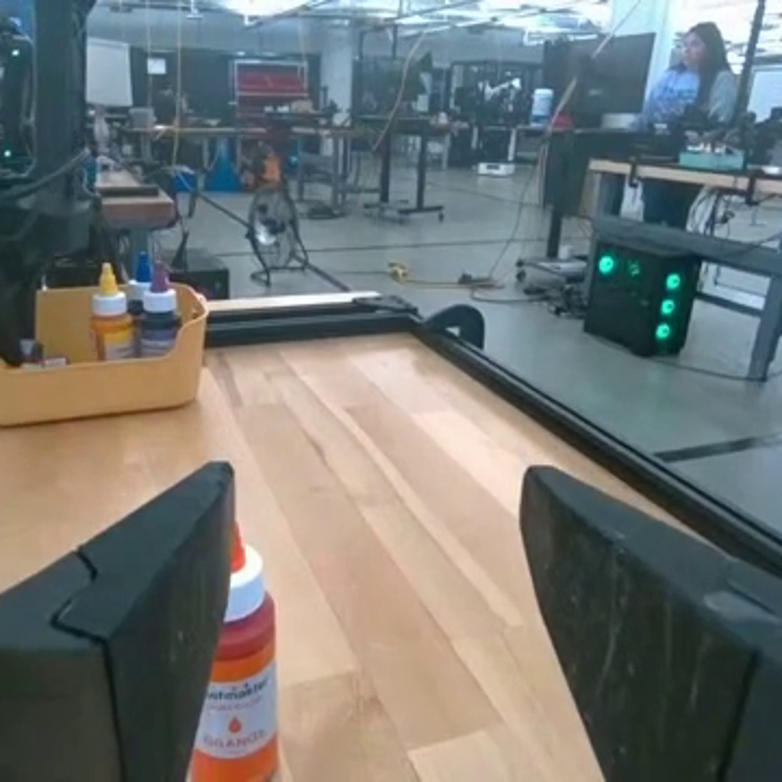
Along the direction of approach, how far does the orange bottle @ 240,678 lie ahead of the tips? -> 9.5 cm
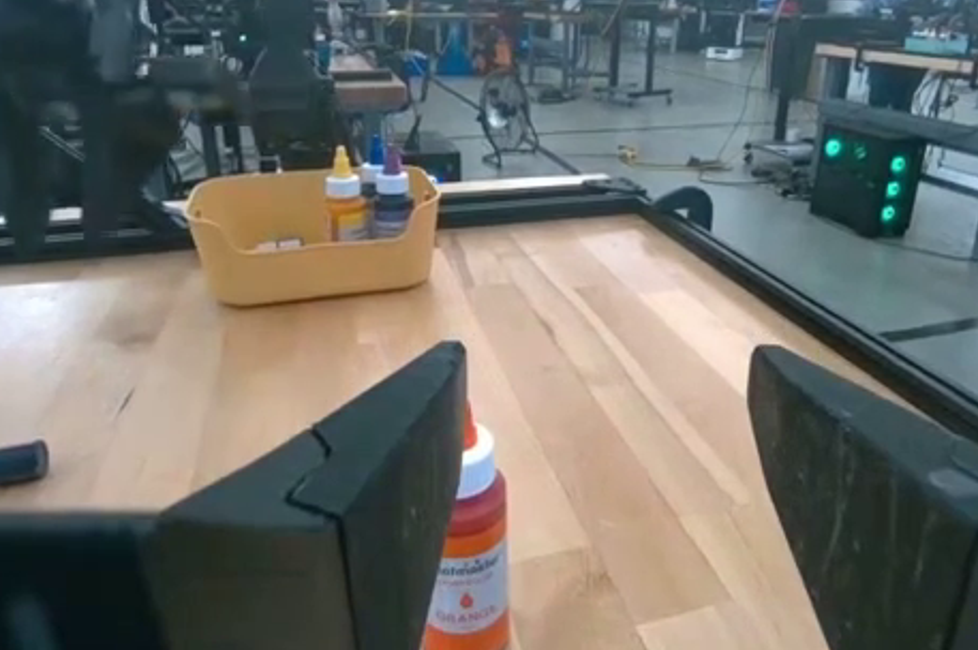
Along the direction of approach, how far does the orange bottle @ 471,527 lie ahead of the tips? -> 9.6 cm
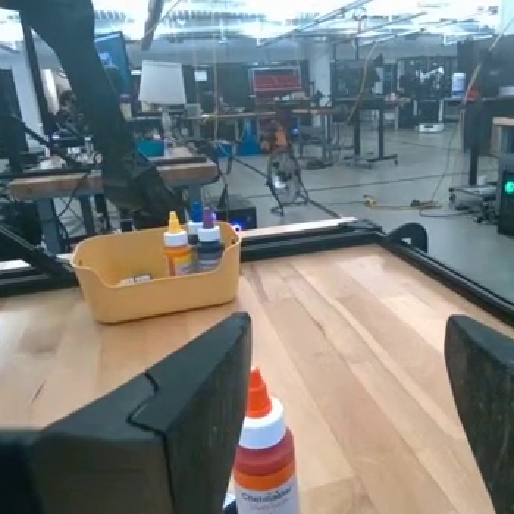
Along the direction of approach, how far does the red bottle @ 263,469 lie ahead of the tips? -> 9.3 cm
